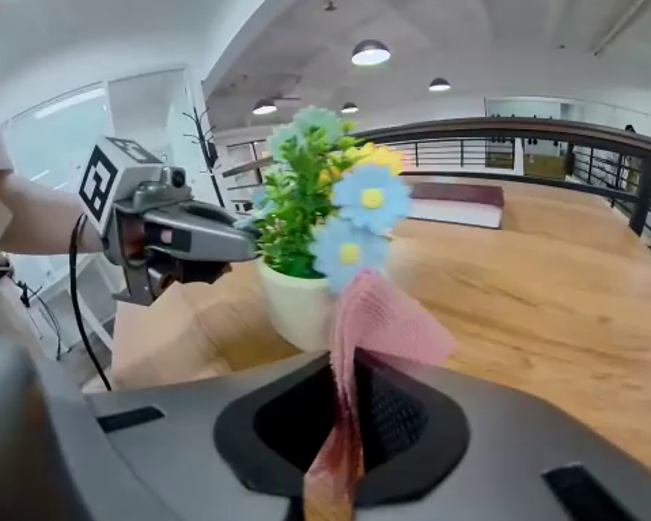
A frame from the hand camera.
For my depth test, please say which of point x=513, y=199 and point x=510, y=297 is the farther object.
Point x=513, y=199.
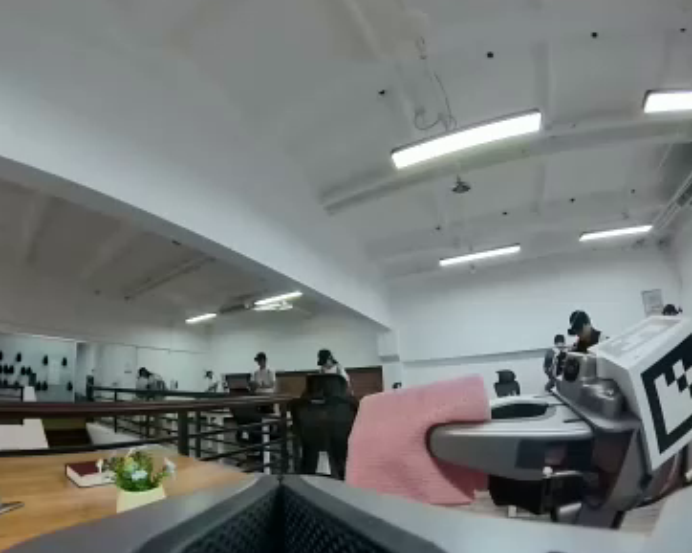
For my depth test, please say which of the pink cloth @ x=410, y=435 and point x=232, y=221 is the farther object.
Point x=232, y=221.
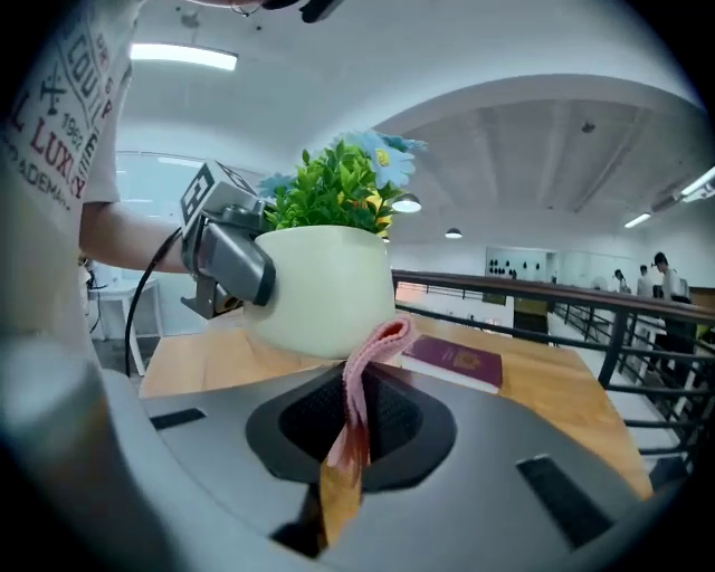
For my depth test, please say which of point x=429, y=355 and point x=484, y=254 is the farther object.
Point x=484, y=254.
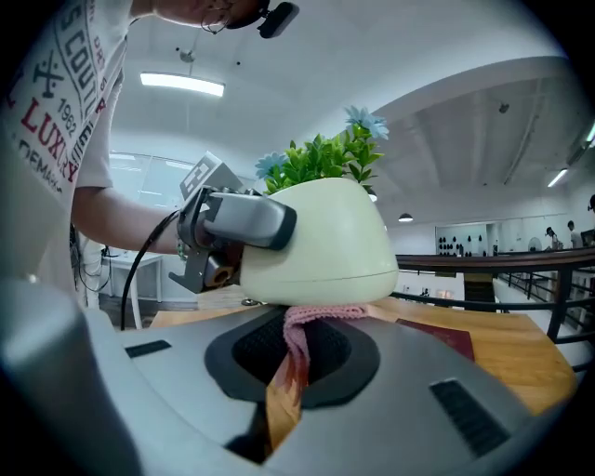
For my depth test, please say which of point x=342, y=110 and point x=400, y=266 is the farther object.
Point x=342, y=110.
